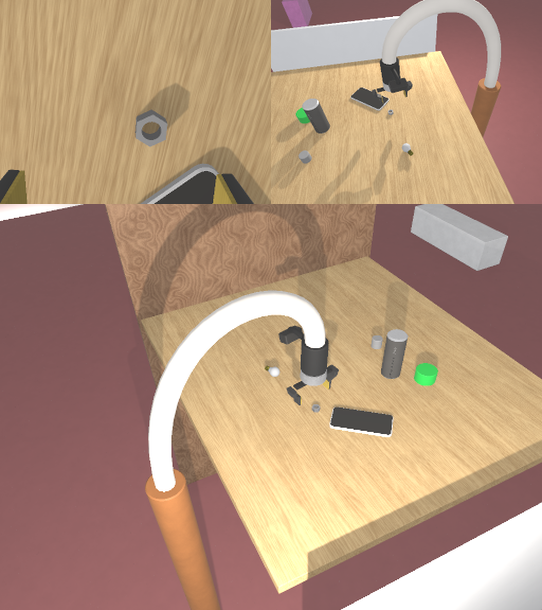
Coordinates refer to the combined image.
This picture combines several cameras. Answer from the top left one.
the nut at (x=155, y=135) range from camera: 19.9 cm
depth of the spot at (x=230, y=0): 18.0 cm
line length the spot at (x=190, y=125) to the nut at (x=155, y=135): 2.6 cm
